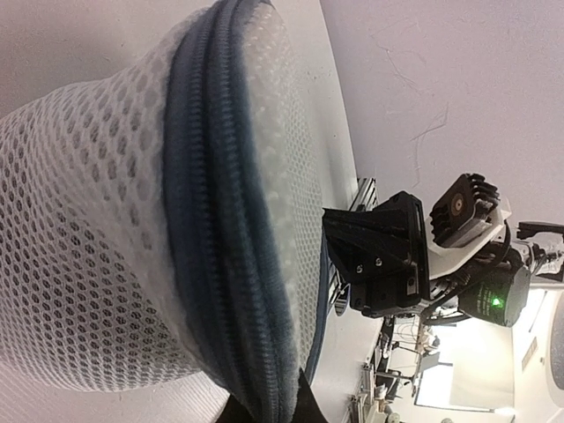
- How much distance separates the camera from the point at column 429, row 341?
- 99.4 inches
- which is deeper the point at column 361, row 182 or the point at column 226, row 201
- The point at column 361, row 182
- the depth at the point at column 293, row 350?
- 2.8 inches
